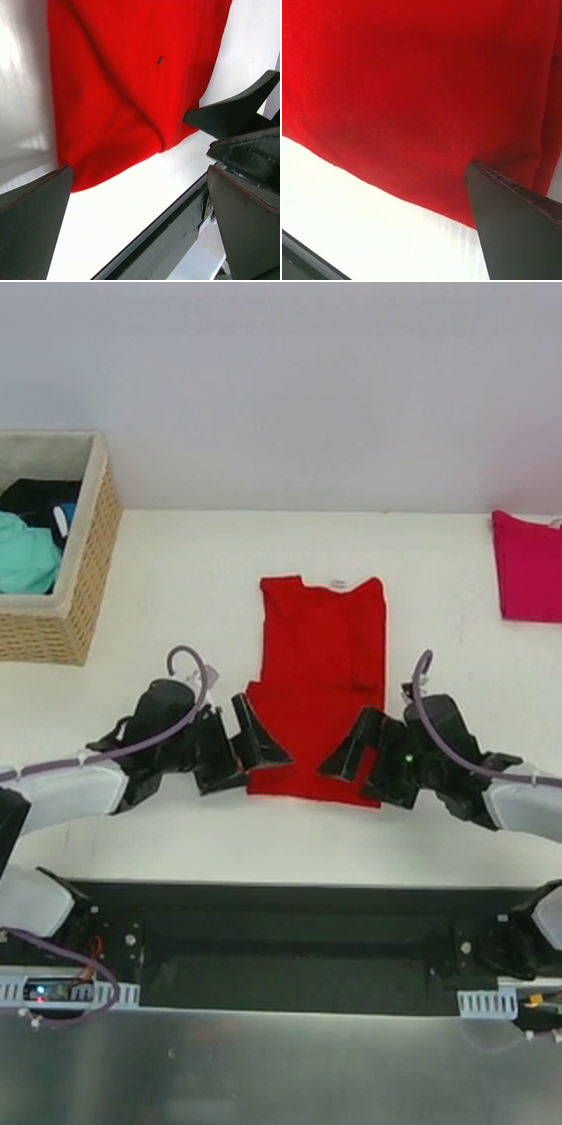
> How far away from the viewer does the point at x=452, y=95 sit? Tell me briefly.
Approximately 15.8 centimetres.
> Distance of the point at x=360, y=225 from the lens? Answer in a sentence.
It's about 25.2 centimetres away.
> Q: distance between the point at x=561, y=50 and the red t-shirt located at x=416, y=50? Tell me briefly.
Straight line: 6.0 centimetres.
> Is the point at x=518, y=217 nearer the camera than the red t-shirt located at x=416, y=50, or is it the reverse? Tell me briefly.
The point at x=518, y=217.
> How far away does the point at x=485, y=168 sit from the point where this was shot? Answer in a sentence.
Its depth is about 14.2 centimetres.
> Depth of the point at x=391, y=242 from the viewer? Answer in a sentence.
I'd say 23.9 centimetres.
